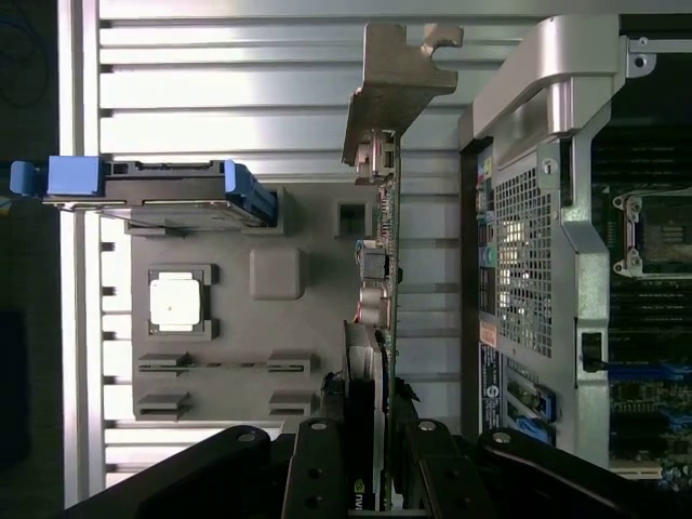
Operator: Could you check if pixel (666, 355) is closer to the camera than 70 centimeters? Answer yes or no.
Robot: yes
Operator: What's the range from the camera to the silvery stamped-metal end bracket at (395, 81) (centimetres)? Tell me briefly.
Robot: 10.8 centimeters.
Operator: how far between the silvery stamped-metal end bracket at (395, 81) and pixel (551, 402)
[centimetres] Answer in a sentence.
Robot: It's about 20.0 centimeters.
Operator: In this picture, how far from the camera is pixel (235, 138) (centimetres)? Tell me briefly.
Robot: Looks like 38.0 centimeters.
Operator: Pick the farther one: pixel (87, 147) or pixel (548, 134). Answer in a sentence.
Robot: My answer is pixel (87, 147).
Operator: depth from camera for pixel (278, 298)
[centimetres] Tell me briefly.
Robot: 23.4 centimeters or so.
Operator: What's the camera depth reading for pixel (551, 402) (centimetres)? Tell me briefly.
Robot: Close to 23.1 centimeters.
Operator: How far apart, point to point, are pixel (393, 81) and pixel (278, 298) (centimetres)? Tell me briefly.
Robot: Roughly 15.1 centimeters in a straight line.
